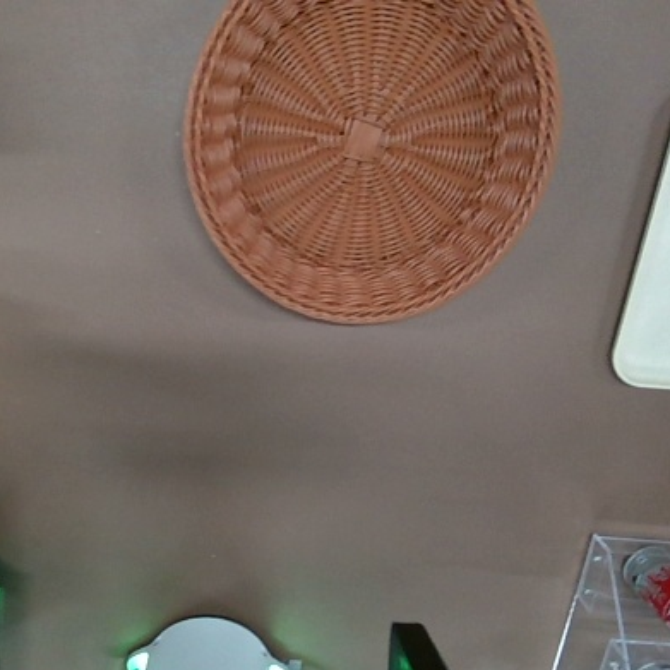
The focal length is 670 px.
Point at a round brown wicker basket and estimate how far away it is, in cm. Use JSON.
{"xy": [370, 137], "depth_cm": 56.1}
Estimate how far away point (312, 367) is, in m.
0.649
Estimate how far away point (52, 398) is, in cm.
67.2
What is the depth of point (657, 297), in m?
0.605
